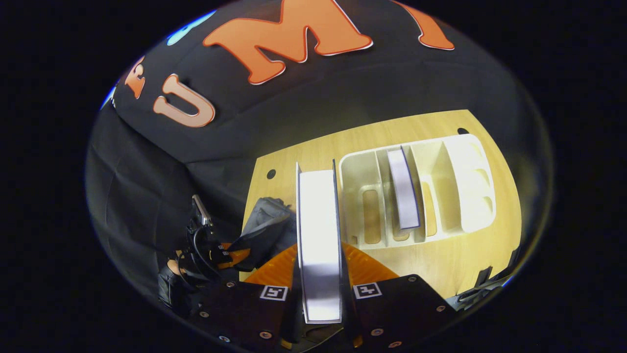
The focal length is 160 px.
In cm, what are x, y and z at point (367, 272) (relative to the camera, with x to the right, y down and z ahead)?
(3.7, 6.0, 8.9)

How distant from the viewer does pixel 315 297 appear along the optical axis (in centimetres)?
10.0

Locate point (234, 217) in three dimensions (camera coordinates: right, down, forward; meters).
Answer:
(-0.496, 0.194, 0.965)

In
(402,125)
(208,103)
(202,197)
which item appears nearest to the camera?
(208,103)

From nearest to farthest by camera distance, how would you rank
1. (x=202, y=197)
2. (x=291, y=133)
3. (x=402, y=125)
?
(x=402, y=125)
(x=291, y=133)
(x=202, y=197)

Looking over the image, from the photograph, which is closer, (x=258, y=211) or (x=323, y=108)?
(x=323, y=108)

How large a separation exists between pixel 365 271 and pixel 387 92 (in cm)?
56.8

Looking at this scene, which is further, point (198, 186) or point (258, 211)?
point (198, 186)

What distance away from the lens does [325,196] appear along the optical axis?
129 millimetres

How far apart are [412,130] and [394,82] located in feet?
0.692

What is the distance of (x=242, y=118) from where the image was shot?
511 mm

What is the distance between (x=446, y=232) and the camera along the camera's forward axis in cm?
30.4

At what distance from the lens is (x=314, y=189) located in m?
0.132

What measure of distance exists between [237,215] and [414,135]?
3.532 ft

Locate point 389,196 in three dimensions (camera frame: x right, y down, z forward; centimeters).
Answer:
(22.5, 1.6, 42.6)

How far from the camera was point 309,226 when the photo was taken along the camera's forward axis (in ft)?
0.399

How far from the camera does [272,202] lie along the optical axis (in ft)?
1.994

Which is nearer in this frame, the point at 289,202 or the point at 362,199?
the point at 362,199

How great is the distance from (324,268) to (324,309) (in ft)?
0.144

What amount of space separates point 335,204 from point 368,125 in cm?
57.6

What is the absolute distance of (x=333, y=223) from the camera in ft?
0.397

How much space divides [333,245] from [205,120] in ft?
2.145

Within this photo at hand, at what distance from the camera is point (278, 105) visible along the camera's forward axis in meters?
0.468
